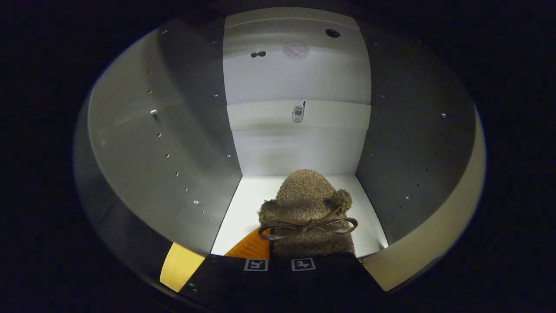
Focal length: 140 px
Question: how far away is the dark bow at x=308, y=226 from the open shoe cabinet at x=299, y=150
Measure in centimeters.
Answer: Approx. 27.9 centimeters

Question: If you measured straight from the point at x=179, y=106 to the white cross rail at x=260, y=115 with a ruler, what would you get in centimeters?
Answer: Approx. 19.1 centimeters

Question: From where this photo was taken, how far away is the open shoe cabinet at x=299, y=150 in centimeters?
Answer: Approx. 35.9 centimeters

